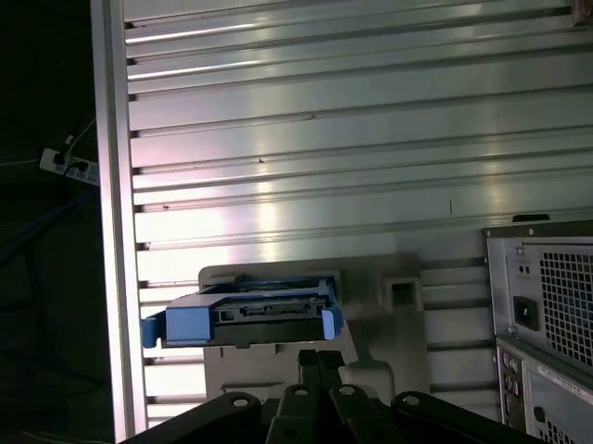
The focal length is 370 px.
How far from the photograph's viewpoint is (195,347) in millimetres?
215

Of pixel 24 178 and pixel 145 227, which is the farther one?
pixel 24 178

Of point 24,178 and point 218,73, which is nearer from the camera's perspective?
point 218,73

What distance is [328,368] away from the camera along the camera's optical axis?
0.459 feet

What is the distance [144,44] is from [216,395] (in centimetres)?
37.4

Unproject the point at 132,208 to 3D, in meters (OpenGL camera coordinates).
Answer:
(-0.171, 0.019, -0.385)

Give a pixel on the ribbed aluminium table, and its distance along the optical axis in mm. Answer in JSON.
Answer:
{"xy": [323, 120], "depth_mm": 373}

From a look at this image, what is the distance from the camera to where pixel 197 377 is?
37.5 centimetres

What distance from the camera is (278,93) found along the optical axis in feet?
1.242

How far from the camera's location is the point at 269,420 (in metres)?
0.106

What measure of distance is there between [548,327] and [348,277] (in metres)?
0.166

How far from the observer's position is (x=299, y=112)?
37.7 cm

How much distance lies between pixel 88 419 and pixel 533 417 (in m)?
1.375

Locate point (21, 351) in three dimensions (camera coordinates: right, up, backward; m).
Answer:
(-0.919, -0.422, -1.226)

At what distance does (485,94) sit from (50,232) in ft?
4.429

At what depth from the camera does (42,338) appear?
1.223 meters

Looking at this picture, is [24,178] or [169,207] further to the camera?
[24,178]

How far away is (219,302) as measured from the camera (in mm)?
230
